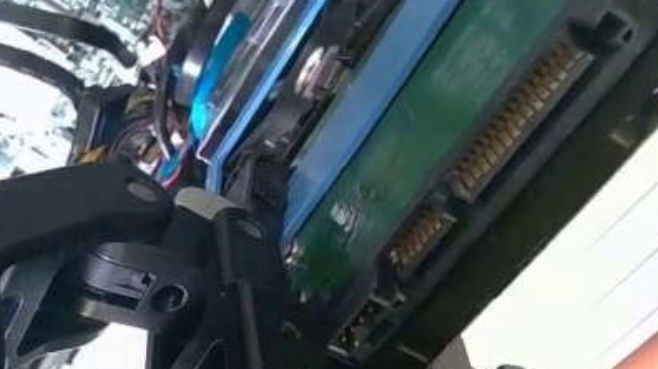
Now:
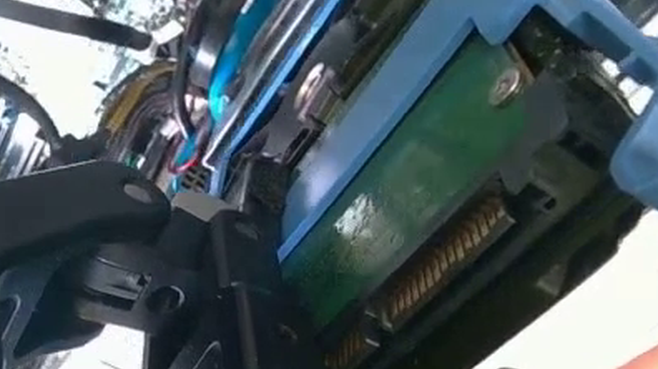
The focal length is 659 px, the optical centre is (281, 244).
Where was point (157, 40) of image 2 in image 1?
[141, 60]
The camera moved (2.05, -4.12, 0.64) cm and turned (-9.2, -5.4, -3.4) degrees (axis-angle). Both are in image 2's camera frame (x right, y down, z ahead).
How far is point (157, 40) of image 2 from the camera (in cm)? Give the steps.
Match in image 1: (141, 60)
Lens distortion: small
Without the rotation = (141, 60) rotated by (9.2, 5.4, 3.4) degrees = (213, -63)
Parallax in y = -63 - 40 = -103 px
Pixels from centre = -63 - 244 = -307 px
Depth = (focal length × move down - pixels from centre × move ahead) / parallax = (659 × (-4.12) - (-307) × 0.64) / (-103) = (-2715.08 - (-196.48)) / (-103) = -2518.6 / (-103) = 24.5 cm
